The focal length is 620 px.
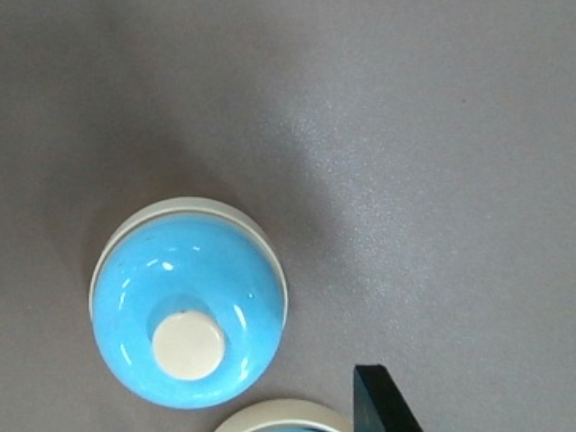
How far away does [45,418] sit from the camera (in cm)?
21.1

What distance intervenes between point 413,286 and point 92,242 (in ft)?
0.355

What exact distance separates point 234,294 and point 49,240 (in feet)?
0.231

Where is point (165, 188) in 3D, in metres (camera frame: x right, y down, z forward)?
(-0.040, -0.009, 0.198)

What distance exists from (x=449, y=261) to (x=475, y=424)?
0.060m

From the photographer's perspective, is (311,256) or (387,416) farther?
(311,256)

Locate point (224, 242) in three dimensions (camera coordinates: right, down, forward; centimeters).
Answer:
(-1.8, 0.7, 17.5)

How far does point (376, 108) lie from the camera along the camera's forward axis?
20.1 centimetres

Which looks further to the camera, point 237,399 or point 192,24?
point 237,399

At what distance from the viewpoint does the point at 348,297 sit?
8.42 inches

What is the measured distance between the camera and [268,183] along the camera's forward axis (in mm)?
202

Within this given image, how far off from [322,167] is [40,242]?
96 mm

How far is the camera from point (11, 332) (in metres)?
0.203

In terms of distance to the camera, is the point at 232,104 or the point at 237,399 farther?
the point at 237,399

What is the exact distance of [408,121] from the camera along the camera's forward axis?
203 millimetres

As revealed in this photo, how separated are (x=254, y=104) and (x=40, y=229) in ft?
0.268

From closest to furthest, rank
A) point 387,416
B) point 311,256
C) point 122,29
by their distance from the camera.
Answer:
point 387,416 < point 122,29 < point 311,256

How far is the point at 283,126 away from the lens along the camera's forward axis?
7.81 inches

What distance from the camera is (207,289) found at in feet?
0.552

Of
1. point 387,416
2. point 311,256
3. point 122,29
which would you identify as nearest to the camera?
point 387,416

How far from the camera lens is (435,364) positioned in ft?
0.731

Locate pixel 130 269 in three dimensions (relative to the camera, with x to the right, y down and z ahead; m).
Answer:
(-0.044, 0.015, 0.171)

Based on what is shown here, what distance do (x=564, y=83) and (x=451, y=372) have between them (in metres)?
0.103
